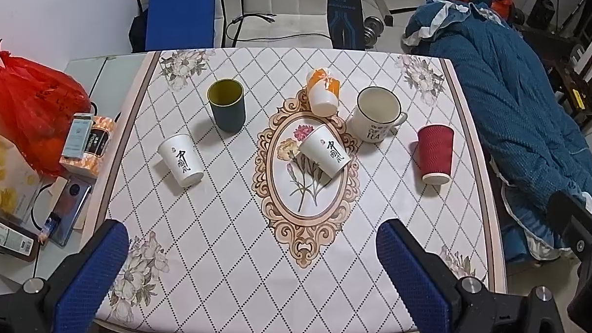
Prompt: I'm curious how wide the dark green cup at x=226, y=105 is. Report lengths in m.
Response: 0.066 m

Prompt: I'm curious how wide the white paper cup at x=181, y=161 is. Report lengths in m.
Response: 0.064 m

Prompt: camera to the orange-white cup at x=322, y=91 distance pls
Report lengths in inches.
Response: 24.0 in

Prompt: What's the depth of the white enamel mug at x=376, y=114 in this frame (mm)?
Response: 549 mm

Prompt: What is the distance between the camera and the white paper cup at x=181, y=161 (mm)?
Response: 548 mm

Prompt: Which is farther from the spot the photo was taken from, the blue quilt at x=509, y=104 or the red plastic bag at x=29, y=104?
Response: The blue quilt

